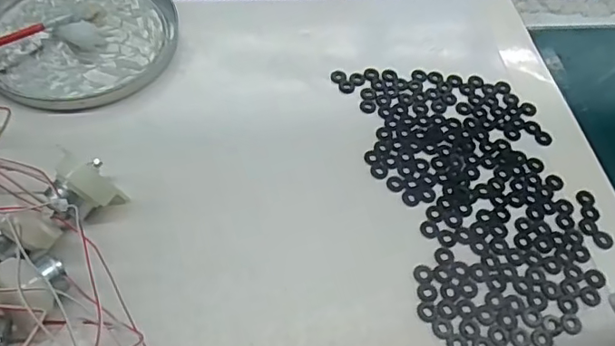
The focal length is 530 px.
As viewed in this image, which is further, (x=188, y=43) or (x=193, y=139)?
(x=188, y=43)

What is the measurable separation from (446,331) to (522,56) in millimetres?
219

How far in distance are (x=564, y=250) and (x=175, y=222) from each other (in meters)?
0.22

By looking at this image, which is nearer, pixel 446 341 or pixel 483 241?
pixel 446 341

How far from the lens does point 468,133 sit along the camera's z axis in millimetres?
339

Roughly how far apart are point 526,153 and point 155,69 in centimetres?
24.7

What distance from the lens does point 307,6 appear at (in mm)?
406

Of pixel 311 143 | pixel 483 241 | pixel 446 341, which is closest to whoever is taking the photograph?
pixel 446 341

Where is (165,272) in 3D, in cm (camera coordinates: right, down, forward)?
(-7.3, 5.1, 27.3)

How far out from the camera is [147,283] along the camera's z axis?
0.27 m

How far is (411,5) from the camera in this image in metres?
0.41

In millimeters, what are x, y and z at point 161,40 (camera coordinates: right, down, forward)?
(-101, -92, 365)

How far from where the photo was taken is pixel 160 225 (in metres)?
0.29

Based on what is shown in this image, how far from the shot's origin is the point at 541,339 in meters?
0.27

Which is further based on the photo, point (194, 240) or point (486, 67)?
point (486, 67)

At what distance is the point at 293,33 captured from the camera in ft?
1.25

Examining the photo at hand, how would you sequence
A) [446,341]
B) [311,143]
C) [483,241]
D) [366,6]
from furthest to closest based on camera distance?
[366,6], [311,143], [483,241], [446,341]

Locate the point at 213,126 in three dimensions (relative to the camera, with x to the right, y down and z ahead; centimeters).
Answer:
(-5.9, -2.9, 33.1)

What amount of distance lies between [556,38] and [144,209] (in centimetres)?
32.1

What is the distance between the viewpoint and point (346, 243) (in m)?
0.29

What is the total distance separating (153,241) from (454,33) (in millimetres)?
264

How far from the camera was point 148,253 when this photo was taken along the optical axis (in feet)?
0.91

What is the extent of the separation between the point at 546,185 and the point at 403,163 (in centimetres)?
8.8
